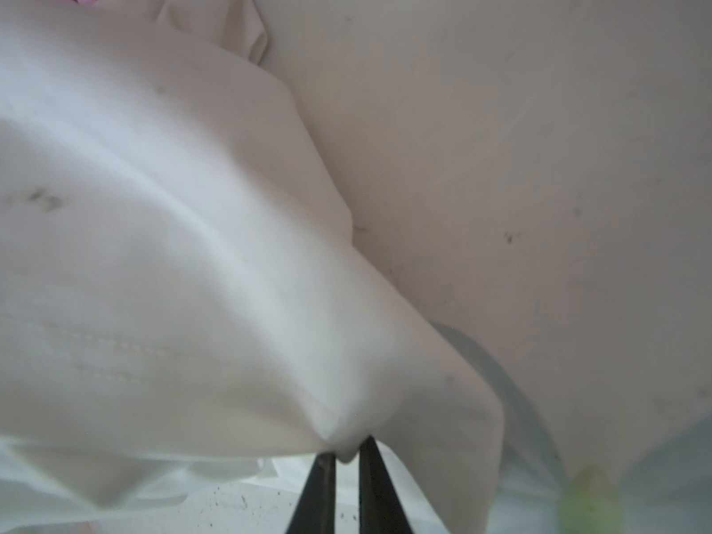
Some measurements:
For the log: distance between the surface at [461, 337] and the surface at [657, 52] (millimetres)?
Roughly 78 mm in a straight line.

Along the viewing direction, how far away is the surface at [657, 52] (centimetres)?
7.2 cm.

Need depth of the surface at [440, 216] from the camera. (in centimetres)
About 9.6 cm.

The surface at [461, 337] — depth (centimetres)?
Its depth is about 9.4 cm.

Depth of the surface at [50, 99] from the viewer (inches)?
About 2.4 in from the camera.

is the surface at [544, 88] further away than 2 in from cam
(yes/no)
Yes

